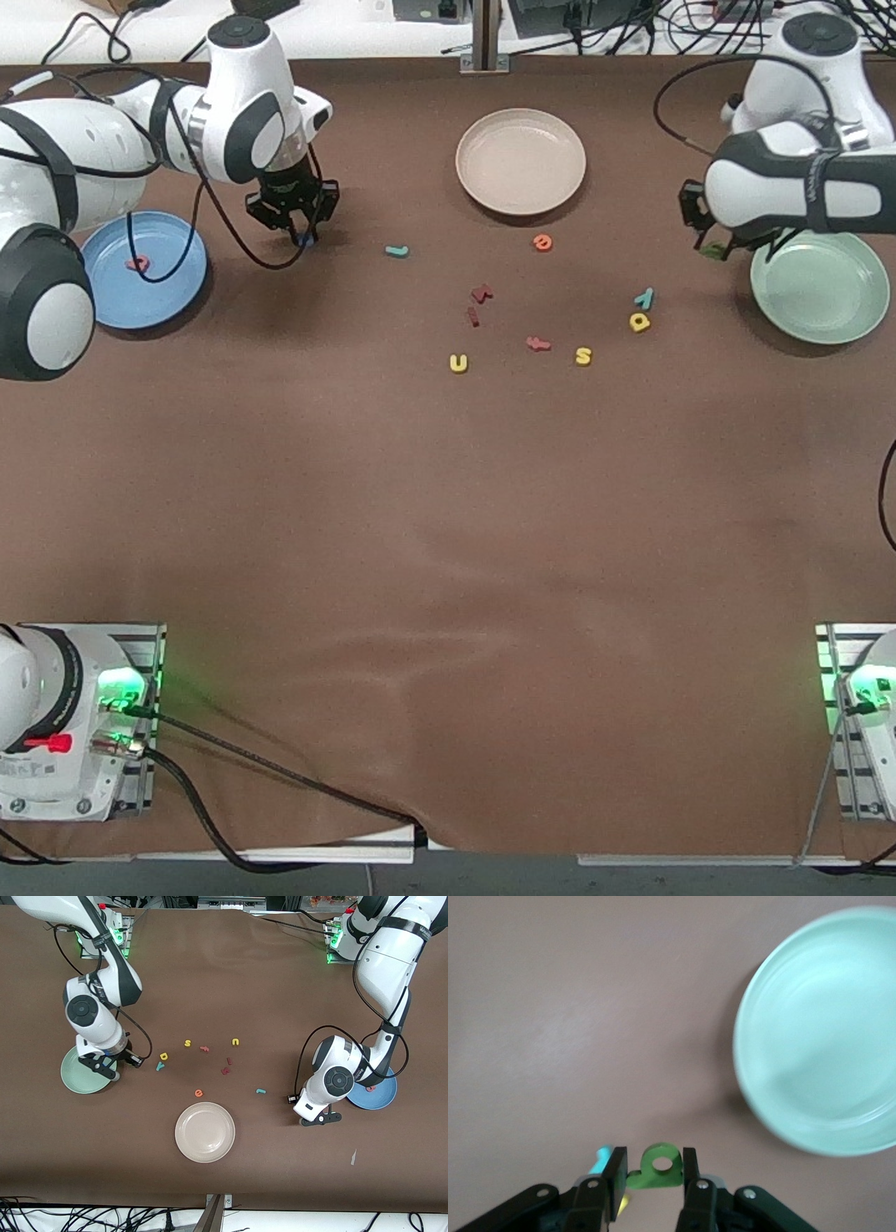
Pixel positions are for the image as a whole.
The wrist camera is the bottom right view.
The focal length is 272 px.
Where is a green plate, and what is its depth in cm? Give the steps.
Location: (819, 1030)
Edge pixels: (814, 920), (814, 1152)
Apparent size = 1152 - 920 = 232 px
Real size ≈ 19.2 cm
Depth = focal length * real size / apparent size = 272 * 19.2 / 232 = 22.5 cm
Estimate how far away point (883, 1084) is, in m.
0.25
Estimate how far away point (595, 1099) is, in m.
0.25
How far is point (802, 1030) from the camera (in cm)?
24.0
